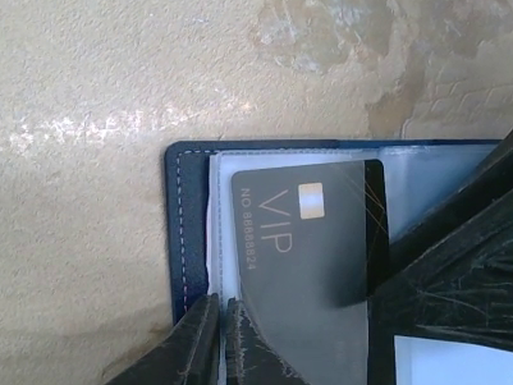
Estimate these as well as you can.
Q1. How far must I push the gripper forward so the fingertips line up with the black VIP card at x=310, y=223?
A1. About 2.4 cm.

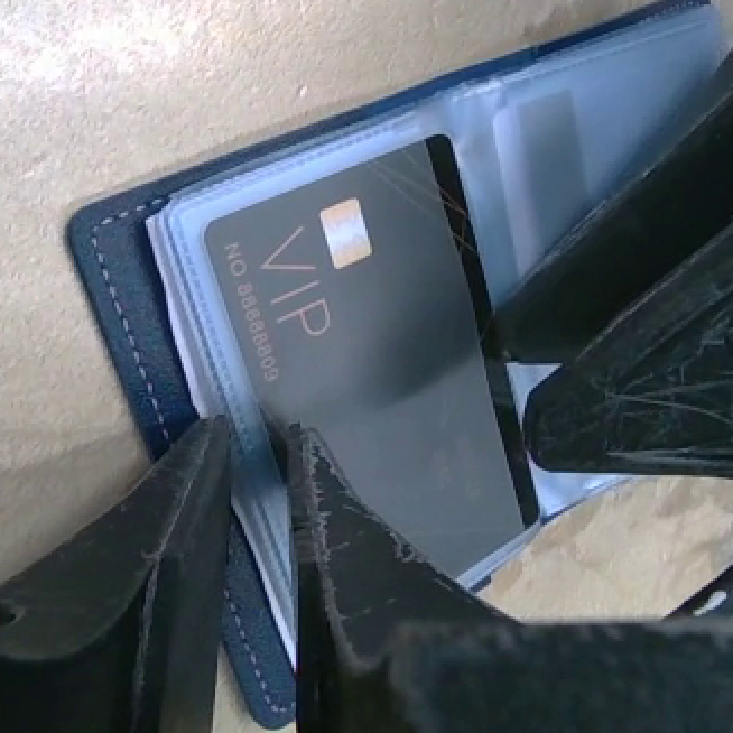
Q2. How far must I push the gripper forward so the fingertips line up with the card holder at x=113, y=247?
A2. About 1.9 cm.

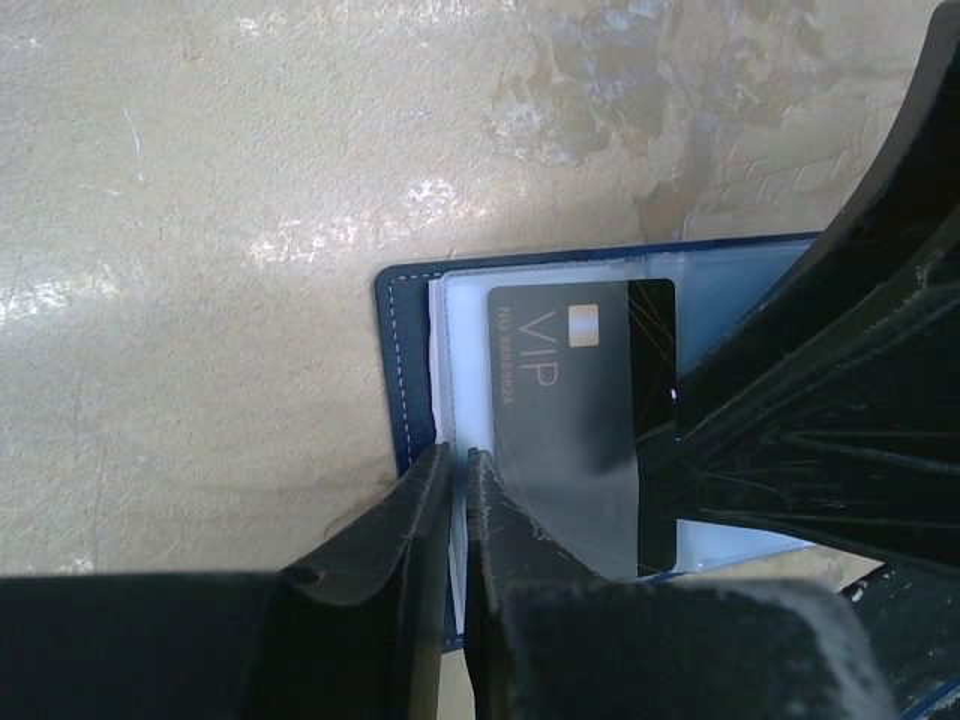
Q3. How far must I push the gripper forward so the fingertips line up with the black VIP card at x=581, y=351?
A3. About 2.5 cm.

